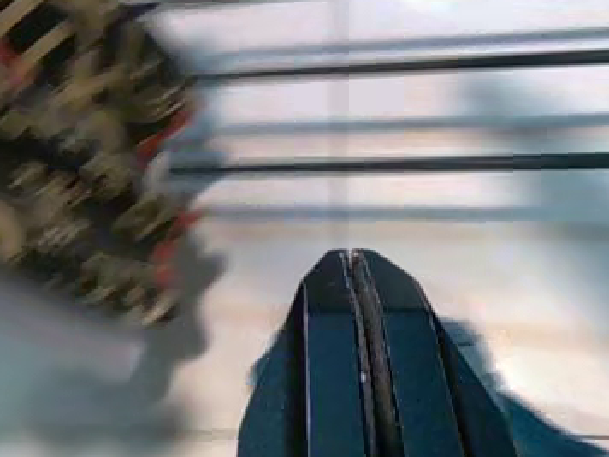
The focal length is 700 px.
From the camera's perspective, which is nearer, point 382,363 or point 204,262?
point 382,363

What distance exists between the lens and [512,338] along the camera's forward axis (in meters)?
0.67

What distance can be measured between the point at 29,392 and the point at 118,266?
0.28 m

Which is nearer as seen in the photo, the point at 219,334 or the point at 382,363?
the point at 382,363

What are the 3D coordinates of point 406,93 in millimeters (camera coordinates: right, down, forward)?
(116, -155, 776)

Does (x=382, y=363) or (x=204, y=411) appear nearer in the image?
(x=382, y=363)

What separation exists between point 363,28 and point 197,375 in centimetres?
44.2

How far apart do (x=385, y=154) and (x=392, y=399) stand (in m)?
0.69

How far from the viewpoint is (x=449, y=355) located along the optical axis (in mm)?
85

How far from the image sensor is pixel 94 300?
614mm

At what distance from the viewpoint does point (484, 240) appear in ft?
2.32

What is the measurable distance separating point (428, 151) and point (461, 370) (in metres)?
0.68

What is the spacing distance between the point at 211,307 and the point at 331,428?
70.6 cm

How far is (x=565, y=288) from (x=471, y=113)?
0.21 m

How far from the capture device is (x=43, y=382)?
0.81 meters

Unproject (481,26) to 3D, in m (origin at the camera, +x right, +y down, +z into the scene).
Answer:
(0.203, -0.232, 0.777)

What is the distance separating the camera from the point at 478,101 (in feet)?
2.47

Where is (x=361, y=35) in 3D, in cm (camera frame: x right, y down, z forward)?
(6.8, -23.0, 80.4)

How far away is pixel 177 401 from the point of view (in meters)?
0.76

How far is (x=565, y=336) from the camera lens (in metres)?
0.66

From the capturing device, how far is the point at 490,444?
2.91 inches
